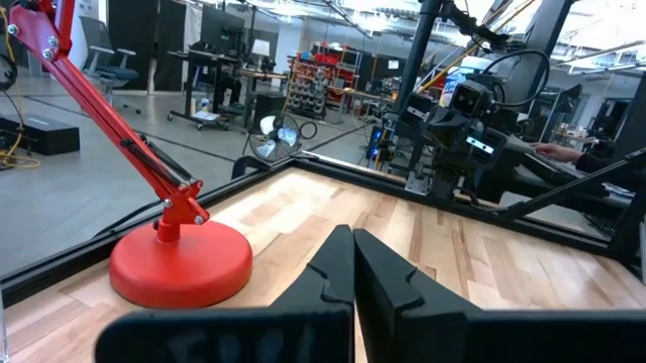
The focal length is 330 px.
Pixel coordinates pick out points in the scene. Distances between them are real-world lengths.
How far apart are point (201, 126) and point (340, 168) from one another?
8.806 feet

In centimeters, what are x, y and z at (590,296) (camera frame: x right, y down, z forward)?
(31.6, 13.4, 38.5)

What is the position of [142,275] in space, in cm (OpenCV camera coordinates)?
(-14.7, 7.3, 26.0)

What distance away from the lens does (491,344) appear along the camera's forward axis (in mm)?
37

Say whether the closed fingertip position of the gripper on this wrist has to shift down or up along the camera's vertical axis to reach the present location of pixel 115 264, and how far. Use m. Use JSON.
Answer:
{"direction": "down", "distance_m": 0.047}

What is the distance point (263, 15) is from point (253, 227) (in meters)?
4.23

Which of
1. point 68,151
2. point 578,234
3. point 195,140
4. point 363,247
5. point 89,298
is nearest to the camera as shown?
point 363,247

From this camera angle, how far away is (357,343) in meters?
0.26

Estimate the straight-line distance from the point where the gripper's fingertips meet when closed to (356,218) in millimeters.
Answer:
336

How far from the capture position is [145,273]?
26.3 cm

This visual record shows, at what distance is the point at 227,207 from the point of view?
1.323 ft

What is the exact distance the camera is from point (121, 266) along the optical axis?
266 millimetres

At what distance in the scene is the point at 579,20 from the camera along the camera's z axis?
3.12 m

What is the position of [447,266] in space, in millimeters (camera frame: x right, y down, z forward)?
(143, 97, 384)

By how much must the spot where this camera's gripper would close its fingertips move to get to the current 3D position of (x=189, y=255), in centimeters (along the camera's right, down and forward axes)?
(-13.2, 4.4, 18.1)

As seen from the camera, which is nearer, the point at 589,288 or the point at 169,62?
the point at 589,288

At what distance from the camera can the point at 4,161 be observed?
1849 millimetres

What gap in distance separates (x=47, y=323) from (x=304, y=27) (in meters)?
4.21

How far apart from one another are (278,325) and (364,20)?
421.5cm

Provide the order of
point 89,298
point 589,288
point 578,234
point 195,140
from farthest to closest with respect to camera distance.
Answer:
point 195,140, point 578,234, point 589,288, point 89,298

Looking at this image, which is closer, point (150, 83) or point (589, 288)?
point (589, 288)

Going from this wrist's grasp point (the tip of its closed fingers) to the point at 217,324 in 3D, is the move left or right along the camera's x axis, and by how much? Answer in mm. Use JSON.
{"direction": "left", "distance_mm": 22}

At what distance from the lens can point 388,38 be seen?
3.81 meters

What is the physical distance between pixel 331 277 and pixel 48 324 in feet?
0.85

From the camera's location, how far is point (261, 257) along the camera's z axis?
0.33 metres

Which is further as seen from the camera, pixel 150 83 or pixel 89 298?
pixel 150 83

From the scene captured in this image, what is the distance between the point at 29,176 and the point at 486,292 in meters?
2.29
